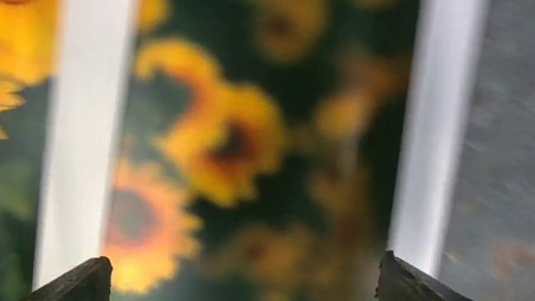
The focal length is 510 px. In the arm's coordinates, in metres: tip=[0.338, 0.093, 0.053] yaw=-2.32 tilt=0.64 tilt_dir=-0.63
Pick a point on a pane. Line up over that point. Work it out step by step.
Pane: pixel (249, 219)
Going straight down, the gripper lands at: (254, 226)
Error right in the image ≈ -0.001 m
Error up in the image ≈ 0.003 m
Image right, in the arm's axes = (cos(yaw), sin(yaw)) = (cos(-2.32), sin(-2.32)) = (-0.681, -0.732)
Image up, in the arm's axes = (-sin(yaw), cos(yaw)) = (0.732, -0.681)
Move = error right * image right + error up * image up = -0.001 * (-0.681, -0.732) + 0.003 * (0.732, -0.681) = (0.003, -0.001) m
Target = tip + move = (0.338, 0.093) + (0.003, -0.001) = (0.341, 0.092) m
Distance to move = sqrt(0.003^2 + (-0.001)^2) = 0.003 m
Already lined up (within 0.02 m)? 0.003 < 0.02, so yes
